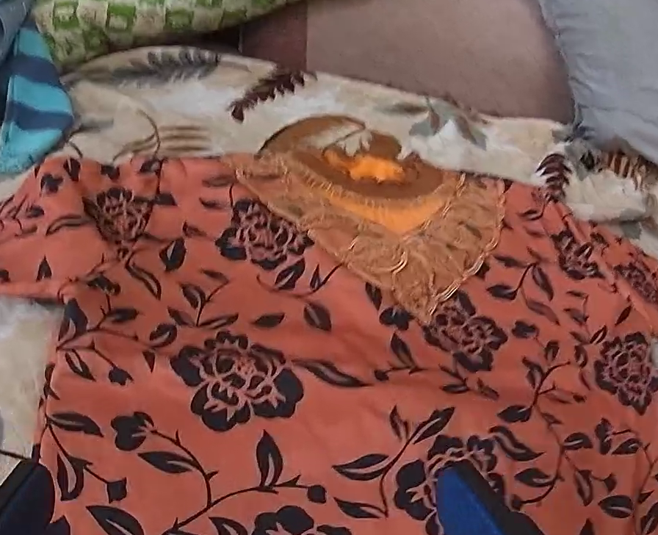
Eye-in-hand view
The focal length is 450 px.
[INFO] proximity winner the spot at [308, 189] vs the spot at [471, 341]: the spot at [471, 341]
[INFO] distance from the spot at [562, 311] to the spot at [302, 327]: 23.9 cm
[INFO] straight-line distance the spot at [471, 341] to the spot at [346, 185]: 18.2 cm
[INFO] the spot at [568, 478]–the spot at [308, 189] distance: 31.3 cm
[INFO] estimated depth of the spot at [346, 185]: 41.8 cm
[INFO] sensor-to-spot at [562, 311] distance: 36.9 cm
[INFO] distance from camera to the spot at [302, 327]: 30.5 cm
[INFO] the spot at [526, 211] z distance from camera: 44.5 cm
